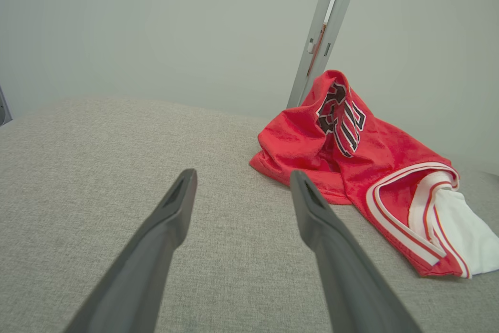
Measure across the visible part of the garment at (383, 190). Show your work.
Real size ≈ 27.5 cm
Edge pixels: (285, 110), (483, 272)
Size in the image = sqrt((483 - 285)^2 + (272 - 110)^2) = 256 px
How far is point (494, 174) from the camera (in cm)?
45.3
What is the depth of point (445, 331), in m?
0.180
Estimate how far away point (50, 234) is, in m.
0.189
